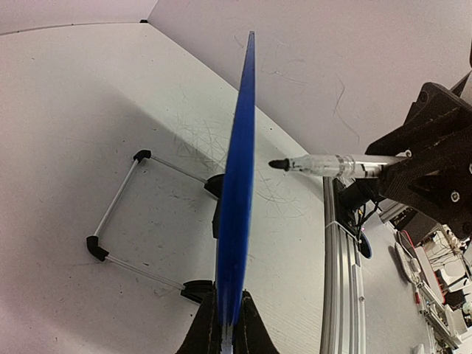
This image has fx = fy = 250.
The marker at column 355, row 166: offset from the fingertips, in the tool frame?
right: 1.9 in, then up: 2.0 in, then forward: 0.8 in
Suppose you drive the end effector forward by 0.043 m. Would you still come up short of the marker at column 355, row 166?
no
